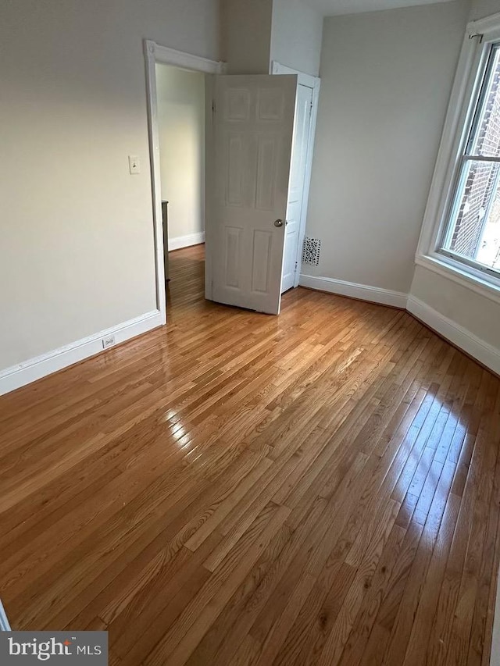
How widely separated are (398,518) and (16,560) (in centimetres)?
161

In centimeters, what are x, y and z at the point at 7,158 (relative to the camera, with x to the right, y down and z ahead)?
(-135, -97, 224)

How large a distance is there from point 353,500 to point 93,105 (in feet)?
9.16

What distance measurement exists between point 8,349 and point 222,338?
1.60 metres

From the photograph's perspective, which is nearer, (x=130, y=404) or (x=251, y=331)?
(x=130, y=404)

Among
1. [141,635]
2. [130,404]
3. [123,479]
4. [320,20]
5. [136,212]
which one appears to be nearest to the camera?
[141,635]

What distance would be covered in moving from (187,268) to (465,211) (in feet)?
10.8

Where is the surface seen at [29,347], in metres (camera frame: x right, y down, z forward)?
(-1.45, 0.09, 2.64)

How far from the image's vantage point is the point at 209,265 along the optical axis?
416cm

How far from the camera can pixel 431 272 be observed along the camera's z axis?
387 cm

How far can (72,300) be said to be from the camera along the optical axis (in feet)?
9.26

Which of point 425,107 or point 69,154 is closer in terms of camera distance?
point 69,154

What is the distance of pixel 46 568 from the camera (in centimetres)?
154

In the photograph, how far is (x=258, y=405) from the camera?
101 inches

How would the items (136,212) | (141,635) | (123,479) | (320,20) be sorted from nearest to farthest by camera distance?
(141,635)
(123,479)
(136,212)
(320,20)

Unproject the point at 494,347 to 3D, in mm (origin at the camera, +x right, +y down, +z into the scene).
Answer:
(1912, 110, 3133)

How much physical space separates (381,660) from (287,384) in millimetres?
1677

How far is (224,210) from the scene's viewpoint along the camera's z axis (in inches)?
151

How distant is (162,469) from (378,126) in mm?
3729

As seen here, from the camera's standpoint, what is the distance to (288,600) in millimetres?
1469

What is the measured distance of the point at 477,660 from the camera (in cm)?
132

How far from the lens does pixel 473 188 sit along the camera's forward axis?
11.5ft
